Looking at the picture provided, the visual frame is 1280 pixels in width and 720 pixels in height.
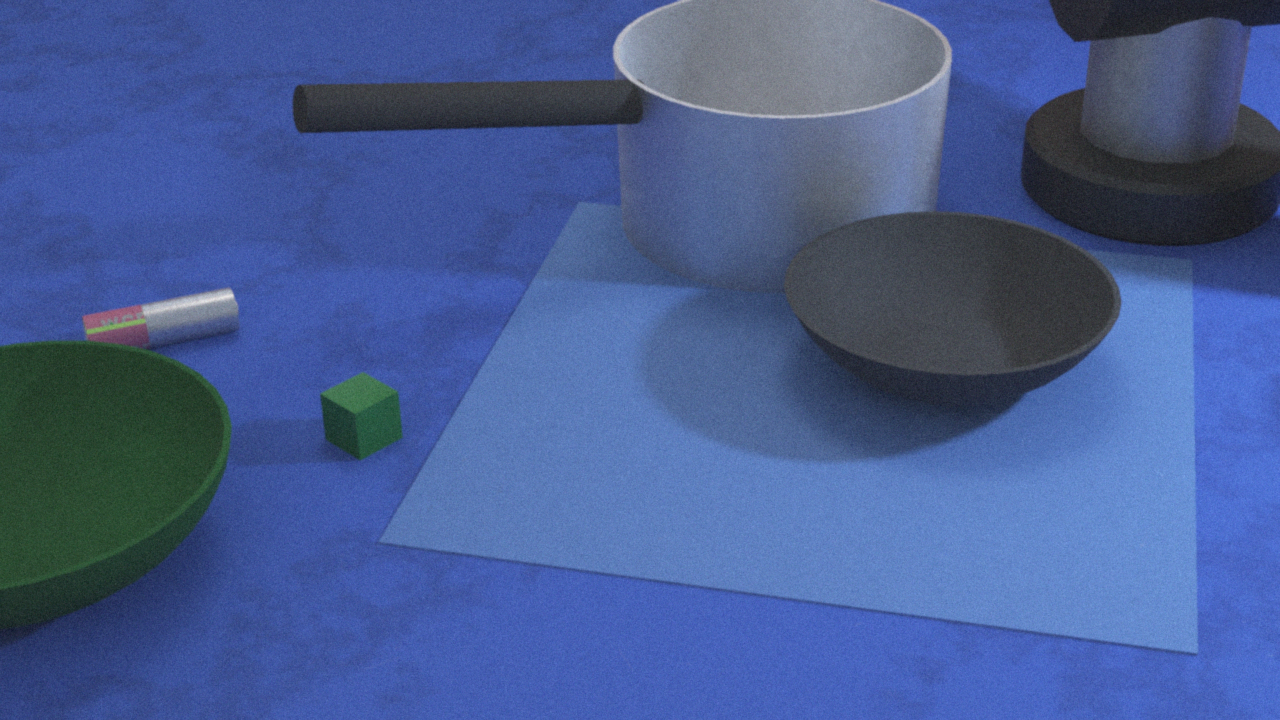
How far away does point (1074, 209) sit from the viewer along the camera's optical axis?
3.232 ft

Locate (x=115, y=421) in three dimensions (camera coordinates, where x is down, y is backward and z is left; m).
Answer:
(0.026, -0.812, 0.224)

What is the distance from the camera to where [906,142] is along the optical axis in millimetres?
918

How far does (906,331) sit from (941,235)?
0.186ft

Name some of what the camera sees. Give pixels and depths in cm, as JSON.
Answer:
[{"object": "pot", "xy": [714, 163], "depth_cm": 90.8}, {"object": "bowl", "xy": [951, 304], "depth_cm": 91.3}]

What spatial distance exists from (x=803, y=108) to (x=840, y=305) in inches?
7.84

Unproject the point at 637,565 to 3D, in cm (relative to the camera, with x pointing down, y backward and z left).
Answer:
(8.1, -75.4, 0.1)

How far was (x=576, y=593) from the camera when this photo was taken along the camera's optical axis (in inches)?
29.16

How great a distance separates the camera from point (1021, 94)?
114.3cm

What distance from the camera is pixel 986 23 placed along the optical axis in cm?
124.1

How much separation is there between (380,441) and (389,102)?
0.514 ft

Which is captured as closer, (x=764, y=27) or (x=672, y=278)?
(x=672, y=278)

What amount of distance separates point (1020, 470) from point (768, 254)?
0.606 ft

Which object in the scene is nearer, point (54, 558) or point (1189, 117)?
point (54, 558)

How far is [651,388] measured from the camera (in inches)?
34.06

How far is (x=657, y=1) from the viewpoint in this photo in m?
1.284

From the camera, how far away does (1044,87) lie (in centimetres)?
115.1

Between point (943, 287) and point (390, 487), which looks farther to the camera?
point (943, 287)
